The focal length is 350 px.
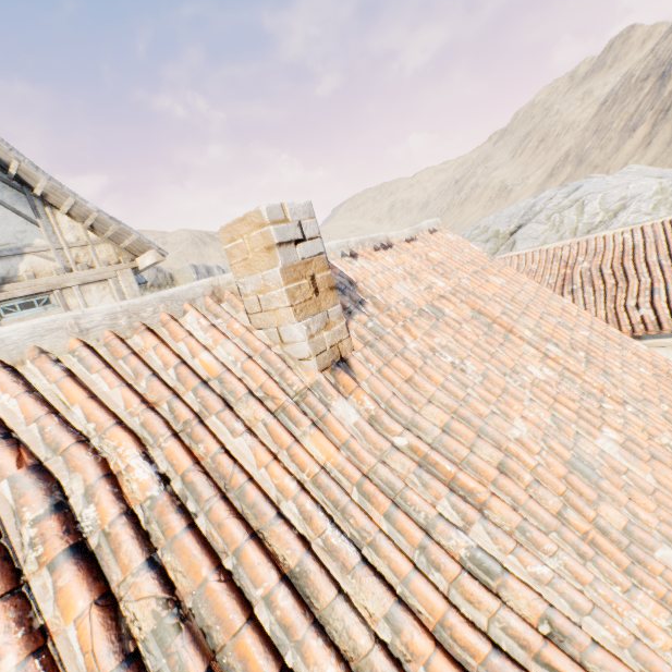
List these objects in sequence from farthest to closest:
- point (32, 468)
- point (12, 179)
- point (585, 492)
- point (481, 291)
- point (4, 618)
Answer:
1. point (12, 179)
2. point (481, 291)
3. point (585, 492)
4. point (32, 468)
5. point (4, 618)

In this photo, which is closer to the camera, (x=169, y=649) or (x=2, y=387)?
(x=169, y=649)

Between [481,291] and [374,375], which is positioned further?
[481,291]

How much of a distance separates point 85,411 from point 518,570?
2472 millimetres

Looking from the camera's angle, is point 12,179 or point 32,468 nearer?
point 32,468

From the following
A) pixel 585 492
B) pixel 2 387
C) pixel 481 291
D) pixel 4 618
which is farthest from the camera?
pixel 481 291

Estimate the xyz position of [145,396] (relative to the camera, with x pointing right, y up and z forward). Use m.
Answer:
(-1.08, -0.35, 1.95)

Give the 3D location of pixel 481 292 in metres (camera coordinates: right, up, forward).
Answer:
(1.98, 0.59, 4.77)

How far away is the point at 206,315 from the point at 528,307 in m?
4.28

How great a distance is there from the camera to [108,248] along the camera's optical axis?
24.0ft

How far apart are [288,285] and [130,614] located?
1819 millimetres

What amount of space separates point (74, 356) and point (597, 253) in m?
10.8

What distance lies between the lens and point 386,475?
6.75 ft

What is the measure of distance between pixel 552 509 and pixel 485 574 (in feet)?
2.73

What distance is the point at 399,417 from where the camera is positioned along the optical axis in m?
2.50

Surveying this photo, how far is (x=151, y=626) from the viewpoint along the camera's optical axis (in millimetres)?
1263

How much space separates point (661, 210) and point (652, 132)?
36266mm

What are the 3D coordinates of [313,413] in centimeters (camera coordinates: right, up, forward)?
(-15, -51, 227)

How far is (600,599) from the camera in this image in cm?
198

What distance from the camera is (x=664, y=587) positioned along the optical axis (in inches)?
83.7

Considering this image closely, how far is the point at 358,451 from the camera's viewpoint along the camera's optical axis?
6.95 ft

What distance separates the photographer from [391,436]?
2.35 meters

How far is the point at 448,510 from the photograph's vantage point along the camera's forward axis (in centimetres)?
207
